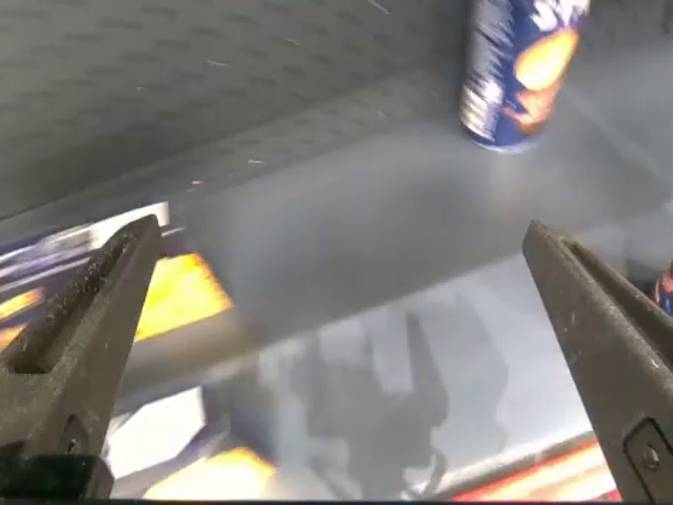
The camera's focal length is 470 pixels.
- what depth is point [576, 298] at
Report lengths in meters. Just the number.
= 0.102
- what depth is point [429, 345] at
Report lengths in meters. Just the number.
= 0.318
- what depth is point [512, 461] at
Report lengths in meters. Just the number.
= 0.275
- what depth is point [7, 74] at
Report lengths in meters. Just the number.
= 0.304
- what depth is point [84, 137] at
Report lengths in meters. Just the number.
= 0.356
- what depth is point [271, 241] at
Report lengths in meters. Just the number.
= 0.381
